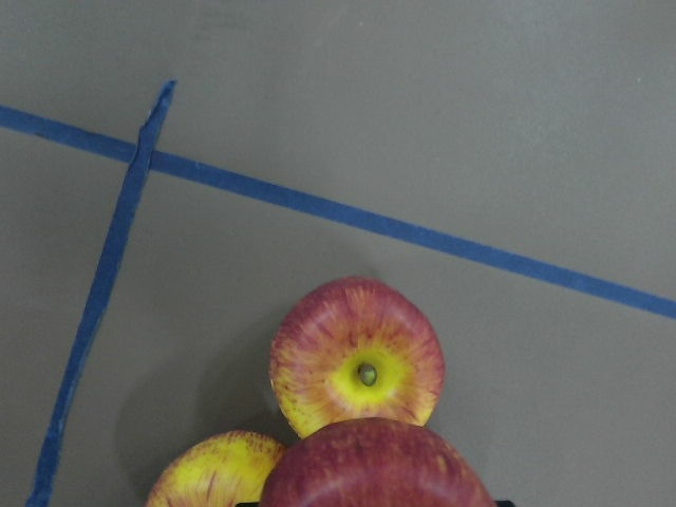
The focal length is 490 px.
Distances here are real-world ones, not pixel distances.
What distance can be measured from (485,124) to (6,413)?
271 mm

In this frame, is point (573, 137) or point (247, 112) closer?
point (247, 112)

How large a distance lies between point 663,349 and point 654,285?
3.5cm

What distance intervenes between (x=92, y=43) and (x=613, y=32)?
269mm

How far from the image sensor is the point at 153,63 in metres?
0.236

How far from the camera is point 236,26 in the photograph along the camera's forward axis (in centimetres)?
24.1

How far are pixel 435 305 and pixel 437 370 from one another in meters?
0.060

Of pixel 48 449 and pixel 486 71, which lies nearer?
pixel 48 449

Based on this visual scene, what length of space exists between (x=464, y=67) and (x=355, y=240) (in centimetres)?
10.7

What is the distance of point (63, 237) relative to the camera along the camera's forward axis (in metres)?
0.229

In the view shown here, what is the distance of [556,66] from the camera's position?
26.1 cm

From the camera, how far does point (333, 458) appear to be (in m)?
0.135

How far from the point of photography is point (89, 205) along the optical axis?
9.09 inches

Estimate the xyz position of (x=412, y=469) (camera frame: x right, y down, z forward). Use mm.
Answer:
(20, 58, 132)

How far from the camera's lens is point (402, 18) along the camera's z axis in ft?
0.824

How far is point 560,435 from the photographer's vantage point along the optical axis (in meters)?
0.258

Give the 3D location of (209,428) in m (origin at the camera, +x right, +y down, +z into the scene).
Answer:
(-0.062, 0.083, 0.236)

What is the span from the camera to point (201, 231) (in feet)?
0.778

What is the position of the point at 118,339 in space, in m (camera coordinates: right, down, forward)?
(-0.104, 0.040, 0.232)

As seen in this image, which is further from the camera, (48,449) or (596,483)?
(596,483)

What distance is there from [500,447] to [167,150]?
0.224 m
